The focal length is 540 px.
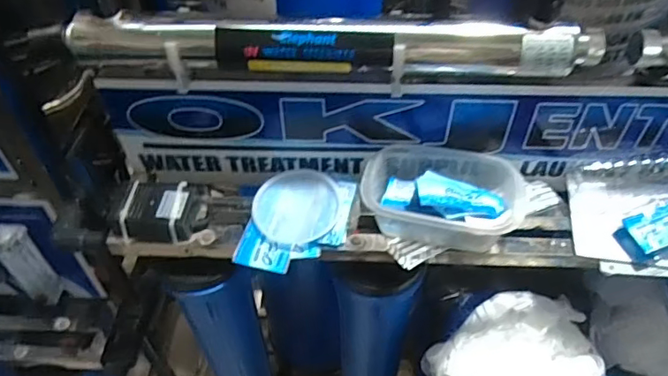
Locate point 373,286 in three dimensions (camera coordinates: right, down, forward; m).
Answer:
(0.051, 0.129, 0.700)

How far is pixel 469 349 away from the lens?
74.7cm

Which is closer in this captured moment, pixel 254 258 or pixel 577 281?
pixel 254 258

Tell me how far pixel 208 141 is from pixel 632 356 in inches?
26.20

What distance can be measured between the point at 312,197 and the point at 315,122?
98mm

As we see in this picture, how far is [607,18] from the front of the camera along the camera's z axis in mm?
620

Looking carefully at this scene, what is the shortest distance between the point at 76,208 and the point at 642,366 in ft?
2.71

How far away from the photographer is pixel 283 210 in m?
0.67

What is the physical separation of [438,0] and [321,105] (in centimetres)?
17.9

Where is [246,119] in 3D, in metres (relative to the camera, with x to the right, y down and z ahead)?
(-0.107, -0.083, 0.651)

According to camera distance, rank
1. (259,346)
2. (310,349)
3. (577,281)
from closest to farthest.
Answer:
(577,281)
(259,346)
(310,349)

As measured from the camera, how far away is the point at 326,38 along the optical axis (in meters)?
0.55

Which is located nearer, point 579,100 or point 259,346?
point 579,100

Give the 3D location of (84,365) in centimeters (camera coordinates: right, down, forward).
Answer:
(-41.8, 29.8, 89.6)

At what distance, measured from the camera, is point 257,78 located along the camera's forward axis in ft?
1.96

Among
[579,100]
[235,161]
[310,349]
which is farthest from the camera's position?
[310,349]

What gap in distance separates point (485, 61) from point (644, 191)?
10.77 inches

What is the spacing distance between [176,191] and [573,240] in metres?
0.49

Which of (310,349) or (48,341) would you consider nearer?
(48,341)

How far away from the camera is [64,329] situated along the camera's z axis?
917mm

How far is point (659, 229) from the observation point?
1.991ft

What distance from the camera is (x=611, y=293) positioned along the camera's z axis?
784 mm

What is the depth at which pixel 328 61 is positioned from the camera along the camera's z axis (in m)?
0.56
